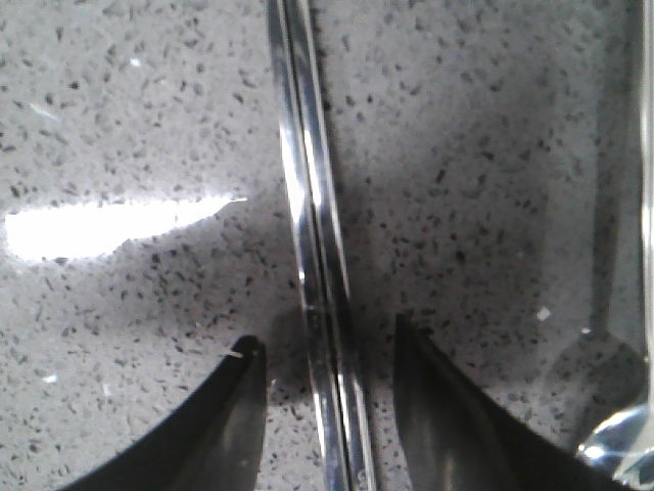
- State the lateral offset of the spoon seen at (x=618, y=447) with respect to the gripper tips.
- Close to 7.7 centimetres right.
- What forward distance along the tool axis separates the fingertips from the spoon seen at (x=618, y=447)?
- 1.1 centimetres forward.
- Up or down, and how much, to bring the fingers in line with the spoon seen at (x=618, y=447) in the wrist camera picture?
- You need 3.2 centimetres down.
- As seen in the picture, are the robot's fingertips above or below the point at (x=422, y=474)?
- The robot's fingertips appear above the point at (x=422, y=474) in the picture.
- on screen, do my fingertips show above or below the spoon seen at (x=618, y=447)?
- In the 2D image, the fingertips are above the spoon seen at (x=618, y=447).
